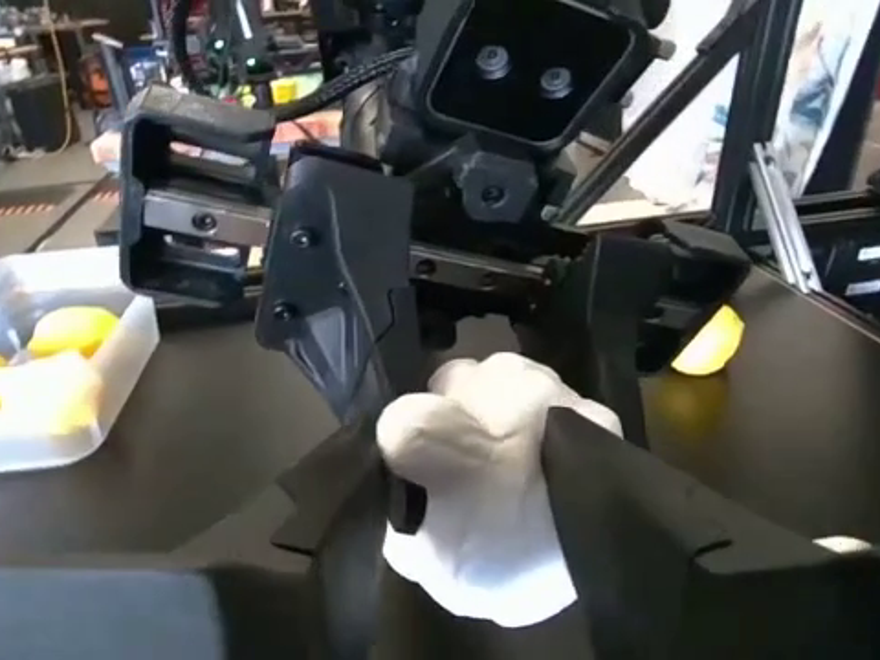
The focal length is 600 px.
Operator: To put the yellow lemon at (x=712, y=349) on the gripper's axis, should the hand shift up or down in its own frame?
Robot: down
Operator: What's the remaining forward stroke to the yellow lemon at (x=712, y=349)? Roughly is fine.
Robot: 289 mm
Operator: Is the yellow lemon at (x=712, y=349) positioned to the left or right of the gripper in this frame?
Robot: right
